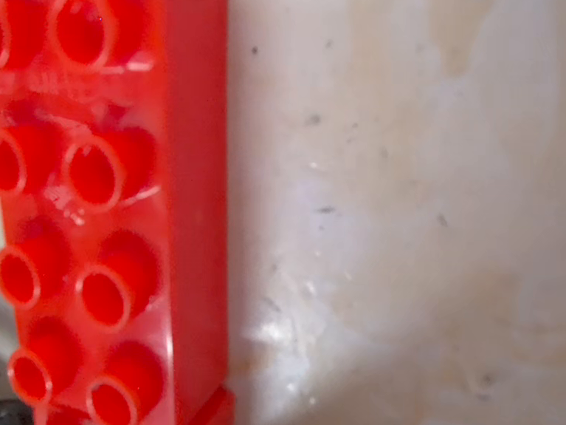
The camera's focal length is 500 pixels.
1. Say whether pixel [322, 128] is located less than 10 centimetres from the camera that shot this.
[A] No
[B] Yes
B
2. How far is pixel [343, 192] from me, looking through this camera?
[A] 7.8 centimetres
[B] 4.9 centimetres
A
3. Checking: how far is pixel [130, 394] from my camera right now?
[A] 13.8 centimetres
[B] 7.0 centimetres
B
